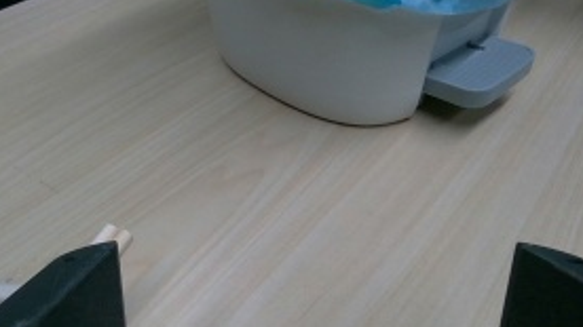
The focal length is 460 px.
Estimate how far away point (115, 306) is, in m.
0.09
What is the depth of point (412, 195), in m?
0.24
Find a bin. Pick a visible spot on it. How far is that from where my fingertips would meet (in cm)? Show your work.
Where the fingertips would meet: pixel (311, 264), depth ≈ 11.4 cm
Bin: pixel (332, 53), depth ≈ 24.5 cm
Ahead = object depth − fingertip depth = 24.5 − 11.4 = 13.1 cm
Right of the fingertips ≈ 2.3 cm
Down from the fingertips ≈ -10.4 cm
Distance = √(ahead² + right² + down²) = √(13.1² + 2.3² + (-10.4)²) = 16.9 cm
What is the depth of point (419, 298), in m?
0.19
